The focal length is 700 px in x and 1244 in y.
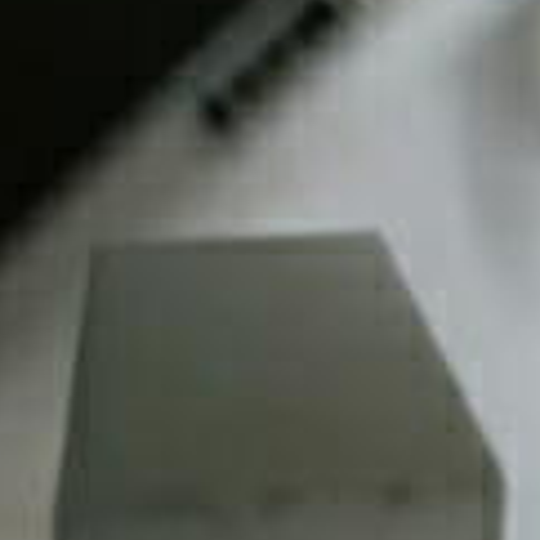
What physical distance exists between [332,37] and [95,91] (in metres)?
0.038

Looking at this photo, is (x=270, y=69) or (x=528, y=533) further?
(x=528, y=533)

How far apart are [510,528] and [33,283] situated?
9.1cm

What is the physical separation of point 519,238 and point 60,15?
80mm

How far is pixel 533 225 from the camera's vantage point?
0.127 metres

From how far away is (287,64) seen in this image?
114mm

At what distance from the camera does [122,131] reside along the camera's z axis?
11.3 centimetres

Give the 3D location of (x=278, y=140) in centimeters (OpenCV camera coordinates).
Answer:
(0.1, -1.2, 11.6)

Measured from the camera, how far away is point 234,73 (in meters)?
0.114

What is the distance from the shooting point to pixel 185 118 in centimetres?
11.4

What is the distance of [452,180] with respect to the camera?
12.3 cm

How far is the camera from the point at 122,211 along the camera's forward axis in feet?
0.374

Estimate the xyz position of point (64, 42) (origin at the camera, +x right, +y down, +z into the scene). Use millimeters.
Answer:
(-32, -20, 109)

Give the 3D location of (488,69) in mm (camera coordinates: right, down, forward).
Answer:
(35, -18, 120)

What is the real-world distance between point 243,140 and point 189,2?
0.049ft

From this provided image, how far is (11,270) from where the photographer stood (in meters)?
0.113

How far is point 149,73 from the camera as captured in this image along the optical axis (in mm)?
112

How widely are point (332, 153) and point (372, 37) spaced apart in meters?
0.012

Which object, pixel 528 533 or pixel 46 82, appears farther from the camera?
pixel 528 533
